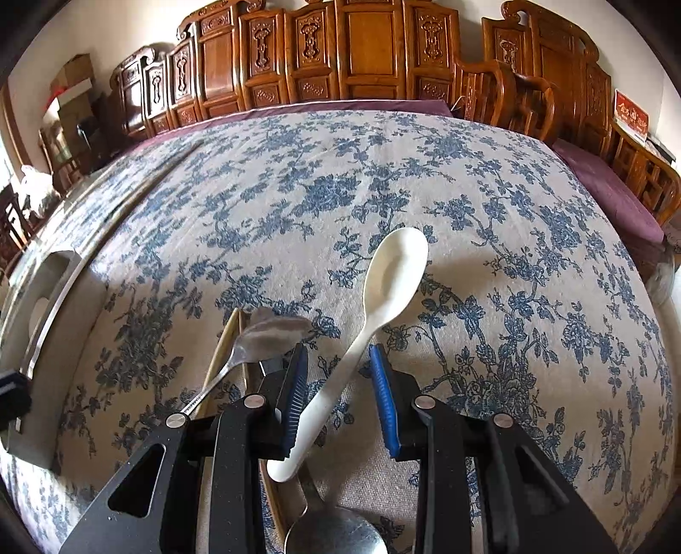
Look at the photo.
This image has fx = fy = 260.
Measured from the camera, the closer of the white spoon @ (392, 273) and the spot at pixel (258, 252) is the white spoon @ (392, 273).
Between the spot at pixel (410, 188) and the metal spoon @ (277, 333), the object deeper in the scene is the spot at pixel (410, 188).
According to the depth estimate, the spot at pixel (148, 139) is 107.2 centimetres from the camera.
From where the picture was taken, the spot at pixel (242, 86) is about 86.2 centimetres away.
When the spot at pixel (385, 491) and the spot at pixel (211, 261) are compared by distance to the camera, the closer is the spot at pixel (385, 491).
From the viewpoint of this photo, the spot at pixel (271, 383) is 8.7 centimetres away.
